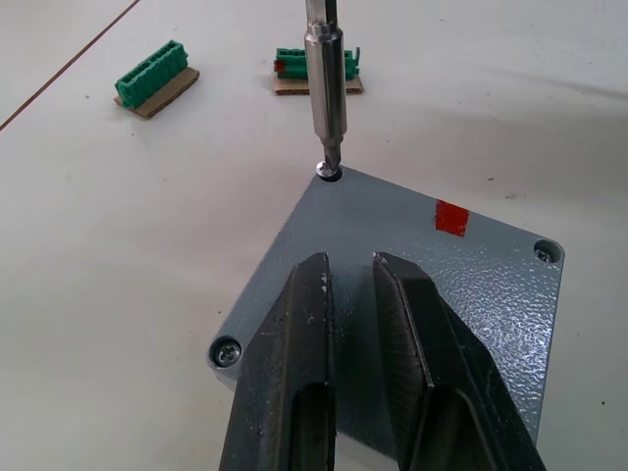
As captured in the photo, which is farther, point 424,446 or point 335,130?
point 335,130

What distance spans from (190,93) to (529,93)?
0.196m

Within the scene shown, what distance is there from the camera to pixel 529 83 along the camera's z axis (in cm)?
22.5

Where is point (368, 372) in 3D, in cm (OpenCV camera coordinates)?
(1.2, 3.0, 8.6)

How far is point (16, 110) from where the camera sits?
21.8 centimetres

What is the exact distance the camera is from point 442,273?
0.338ft

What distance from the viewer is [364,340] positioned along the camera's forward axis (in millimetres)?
90

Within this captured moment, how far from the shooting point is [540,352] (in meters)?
0.092

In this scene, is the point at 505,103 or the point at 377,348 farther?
the point at 505,103

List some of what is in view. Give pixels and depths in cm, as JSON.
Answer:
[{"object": "lid", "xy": [470, 284], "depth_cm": 10.2}]

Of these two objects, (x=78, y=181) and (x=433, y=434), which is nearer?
(x=433, y=434)

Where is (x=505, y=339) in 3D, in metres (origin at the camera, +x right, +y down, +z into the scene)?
(0.047, 0.025, 0.094)

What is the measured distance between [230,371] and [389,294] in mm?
40

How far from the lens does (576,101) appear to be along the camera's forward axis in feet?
0.709

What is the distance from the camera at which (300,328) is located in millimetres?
69

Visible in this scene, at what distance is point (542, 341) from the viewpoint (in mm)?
93

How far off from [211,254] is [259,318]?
0.265 feet

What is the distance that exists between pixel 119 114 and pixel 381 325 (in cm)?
19.9
